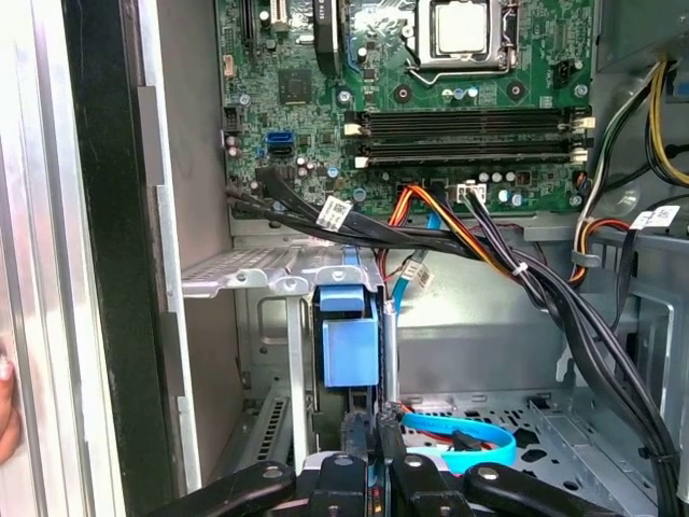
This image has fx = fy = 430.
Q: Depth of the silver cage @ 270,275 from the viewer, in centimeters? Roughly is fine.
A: Somewhere near 16 centimetres.
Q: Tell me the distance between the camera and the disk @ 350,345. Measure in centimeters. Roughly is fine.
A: I'd estimate 16 centimetres.
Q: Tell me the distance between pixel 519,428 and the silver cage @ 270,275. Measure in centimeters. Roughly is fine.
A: 23 centimetres or so.
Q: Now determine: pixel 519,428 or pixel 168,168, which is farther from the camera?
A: Probably pixel 519,428.
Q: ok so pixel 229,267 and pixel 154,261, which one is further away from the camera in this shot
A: That's pixel 229,267.
